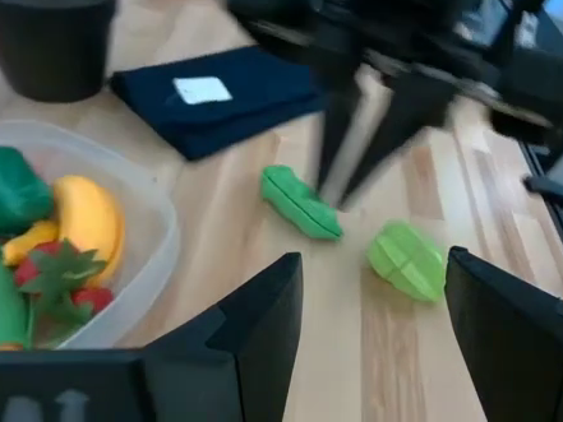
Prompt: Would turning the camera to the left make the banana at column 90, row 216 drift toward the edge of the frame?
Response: no

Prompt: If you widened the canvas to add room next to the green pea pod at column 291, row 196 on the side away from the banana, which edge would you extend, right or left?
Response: right

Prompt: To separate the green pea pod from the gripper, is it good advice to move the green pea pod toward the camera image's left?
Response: yes

